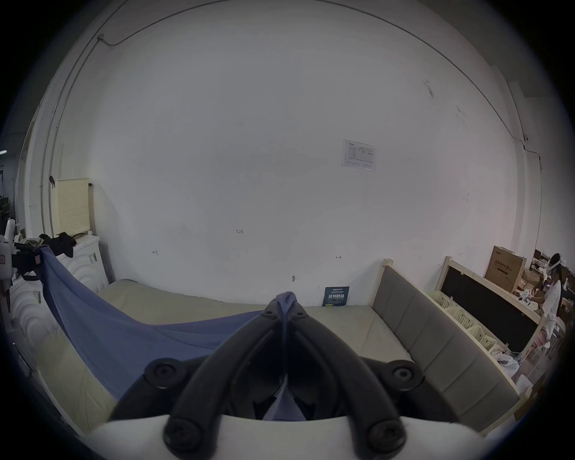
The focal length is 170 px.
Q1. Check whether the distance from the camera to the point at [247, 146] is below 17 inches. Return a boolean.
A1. False

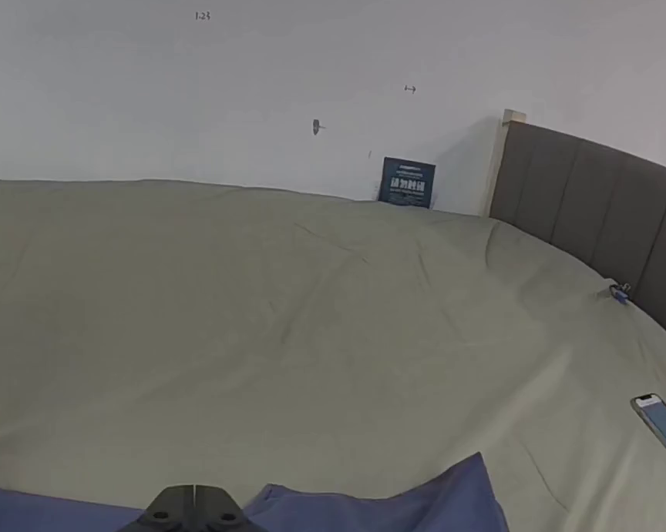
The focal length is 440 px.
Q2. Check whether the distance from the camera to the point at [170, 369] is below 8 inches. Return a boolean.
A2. False

